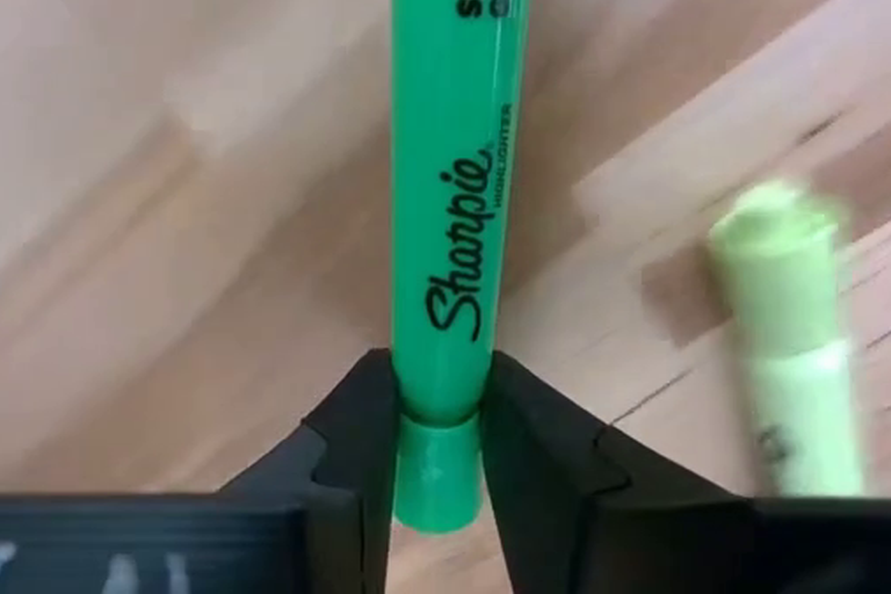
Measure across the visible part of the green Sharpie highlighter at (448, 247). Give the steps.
Physical size ~ 1.7 cm
Opposite edges: (392, 247), (503, 247)
Size in the image = 503 - 392 = 111 px
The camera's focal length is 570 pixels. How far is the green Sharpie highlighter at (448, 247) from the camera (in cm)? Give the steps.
Depth = focal length * physical size / size in the image = 570 * 1.7 / 111 = 8.7 cm
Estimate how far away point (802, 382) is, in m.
0.107
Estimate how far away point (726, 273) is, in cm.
10.5
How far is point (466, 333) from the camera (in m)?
0.089
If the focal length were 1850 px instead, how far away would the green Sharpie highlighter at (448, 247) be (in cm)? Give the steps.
Depth = focal length * physical size / size in the image = 1850 * 1.7 / 111 = 28.3 cm
